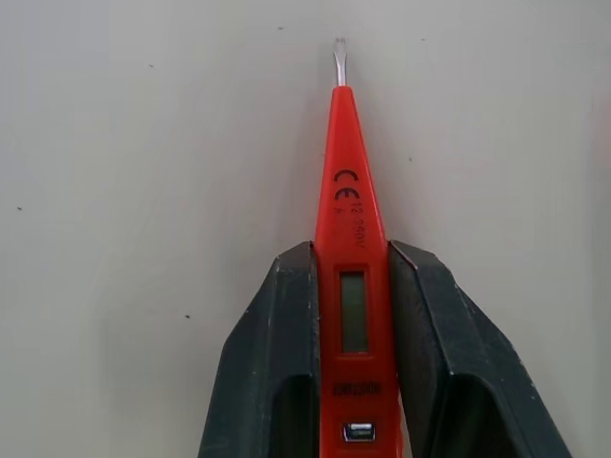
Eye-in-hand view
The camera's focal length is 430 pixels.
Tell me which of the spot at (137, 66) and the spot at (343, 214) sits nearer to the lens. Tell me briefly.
Closer: the spot at (343, 214)
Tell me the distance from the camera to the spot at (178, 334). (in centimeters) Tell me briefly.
Estimated at 9.6 cm.
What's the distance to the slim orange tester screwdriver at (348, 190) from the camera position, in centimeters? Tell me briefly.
Roughly 9.2 cm.
